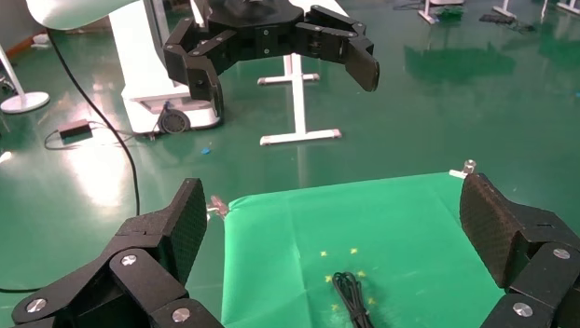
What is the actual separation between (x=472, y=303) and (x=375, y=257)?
0.19 m

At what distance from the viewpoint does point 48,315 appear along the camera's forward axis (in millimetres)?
86

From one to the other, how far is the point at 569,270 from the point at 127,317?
0.10 meters

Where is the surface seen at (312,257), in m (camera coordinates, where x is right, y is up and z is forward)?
(0.045, -0.183, 0.793)

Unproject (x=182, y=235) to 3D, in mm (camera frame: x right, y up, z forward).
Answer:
(-32, -22, 124)

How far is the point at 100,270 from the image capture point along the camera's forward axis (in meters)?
0.10

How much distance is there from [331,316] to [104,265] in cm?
63.3

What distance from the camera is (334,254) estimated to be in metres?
0.80

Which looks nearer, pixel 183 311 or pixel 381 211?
pixel 183 311

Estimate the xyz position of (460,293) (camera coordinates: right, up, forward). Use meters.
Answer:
(0.299, -0.229, 0.699)

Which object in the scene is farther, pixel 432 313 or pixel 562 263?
pixel 432 313

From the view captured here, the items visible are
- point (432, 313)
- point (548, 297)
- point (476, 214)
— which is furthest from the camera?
point (432, 313)

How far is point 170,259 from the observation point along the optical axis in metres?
0.12

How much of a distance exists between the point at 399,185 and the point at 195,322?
3.059 ft

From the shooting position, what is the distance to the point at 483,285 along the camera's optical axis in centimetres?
71.0

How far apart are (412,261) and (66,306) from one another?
75.4cm

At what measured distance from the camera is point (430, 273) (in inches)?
29.25

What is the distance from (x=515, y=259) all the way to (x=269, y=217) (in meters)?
0.80

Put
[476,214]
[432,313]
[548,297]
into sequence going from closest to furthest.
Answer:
[548,297] → [476,214] → [432,313]

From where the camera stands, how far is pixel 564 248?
0.318ft

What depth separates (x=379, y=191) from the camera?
955 mm

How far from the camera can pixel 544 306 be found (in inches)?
3.10

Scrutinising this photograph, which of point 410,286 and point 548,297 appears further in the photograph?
point 410,286
